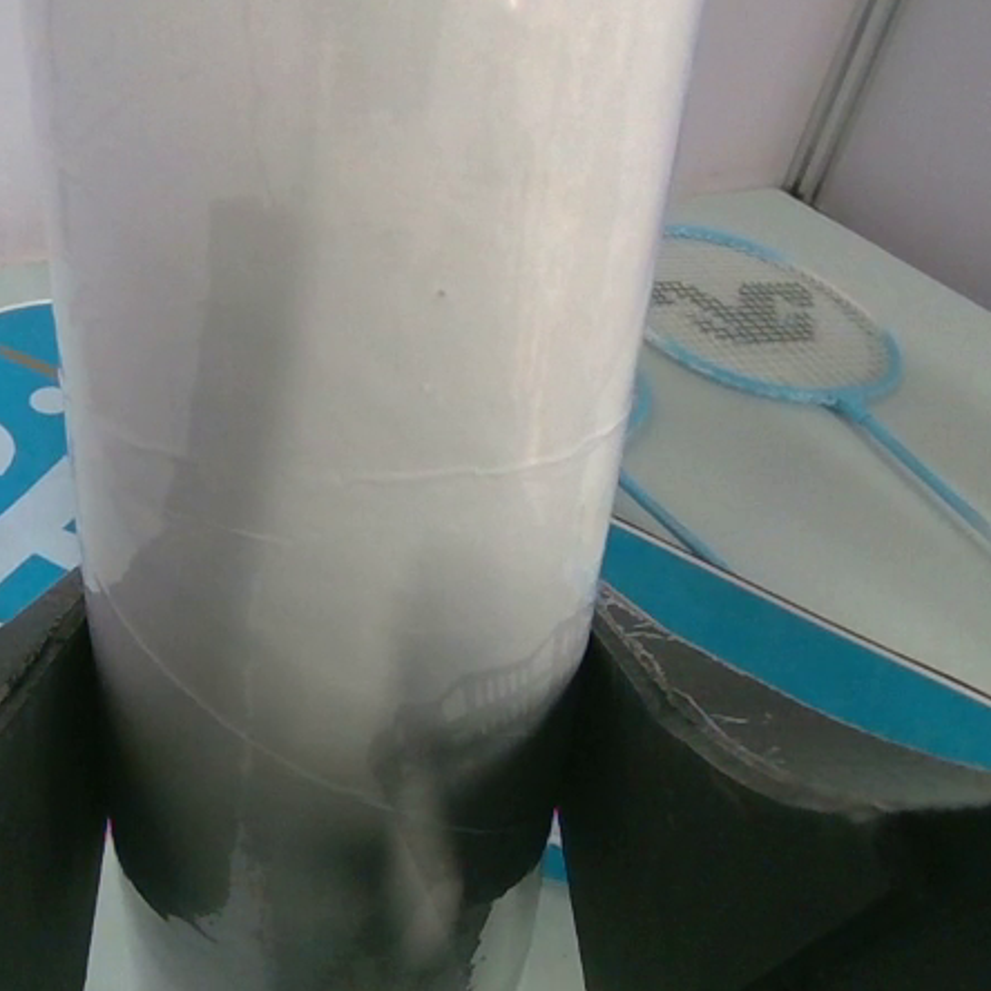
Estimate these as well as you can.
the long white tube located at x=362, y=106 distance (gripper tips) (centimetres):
9
